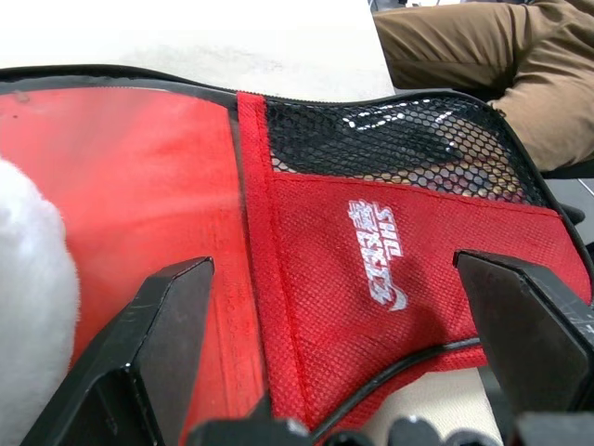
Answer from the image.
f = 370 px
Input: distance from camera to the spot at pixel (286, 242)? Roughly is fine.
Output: 11 centimetres
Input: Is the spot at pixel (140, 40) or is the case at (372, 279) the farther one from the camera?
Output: The spot at pixel (140, 40)
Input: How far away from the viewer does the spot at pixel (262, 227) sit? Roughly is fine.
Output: 12 centimetres
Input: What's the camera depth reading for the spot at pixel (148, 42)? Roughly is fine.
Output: 18 centimetres
